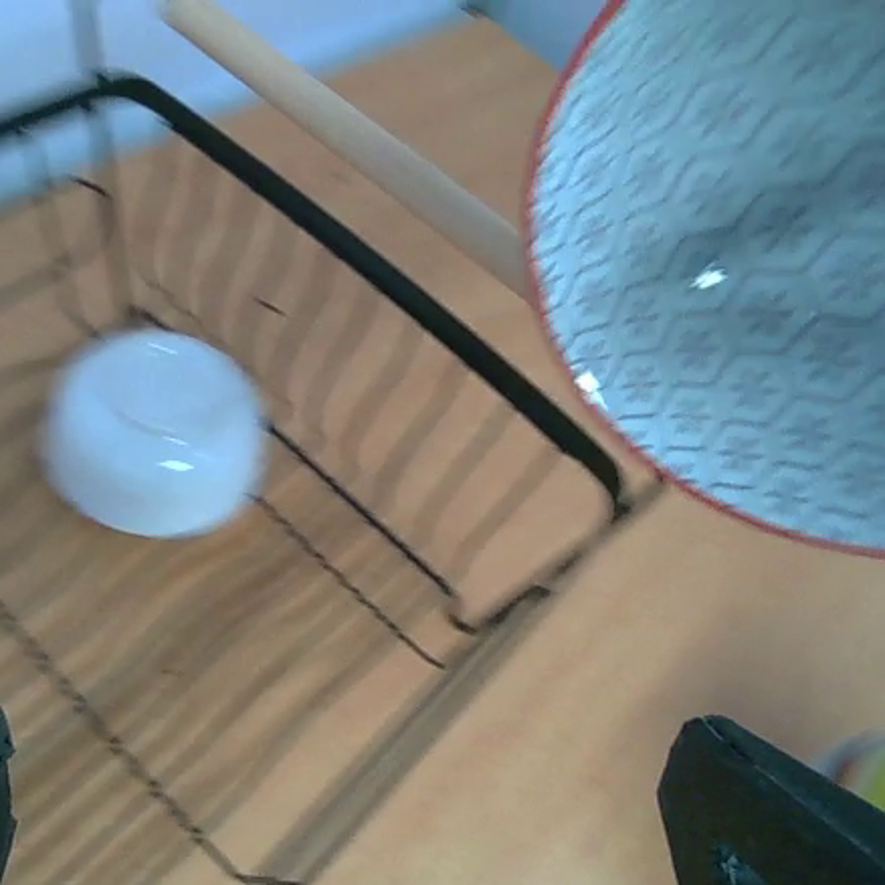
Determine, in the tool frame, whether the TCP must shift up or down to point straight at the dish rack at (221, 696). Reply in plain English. It's down in the gripper's frame.
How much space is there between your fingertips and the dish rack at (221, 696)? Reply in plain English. About 0.308 meters from the dish rack at (221, 696).
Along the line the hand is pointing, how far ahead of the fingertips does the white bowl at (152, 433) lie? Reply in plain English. About 0.271 meters along the axis.
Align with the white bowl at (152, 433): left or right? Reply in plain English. I'd say left.
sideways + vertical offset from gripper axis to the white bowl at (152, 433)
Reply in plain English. You'd move 0.090 meters left and 0.071 meters down.
